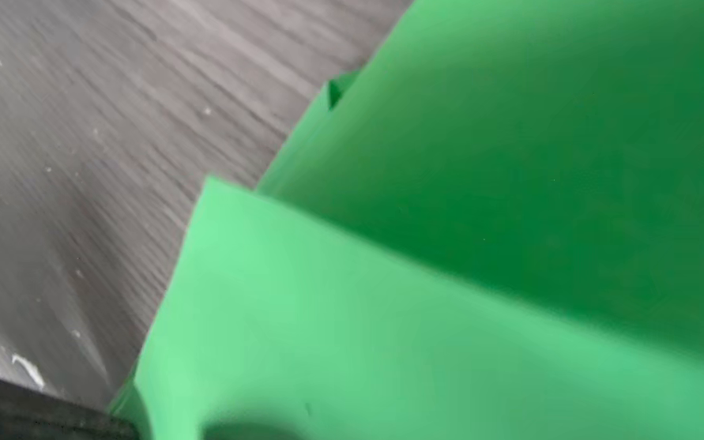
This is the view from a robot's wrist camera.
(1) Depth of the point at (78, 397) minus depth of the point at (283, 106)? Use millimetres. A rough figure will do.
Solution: 42 millimeters
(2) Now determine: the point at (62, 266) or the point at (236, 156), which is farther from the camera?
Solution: the point at (62, 266)
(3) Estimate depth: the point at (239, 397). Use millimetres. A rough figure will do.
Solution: 92 millimeters
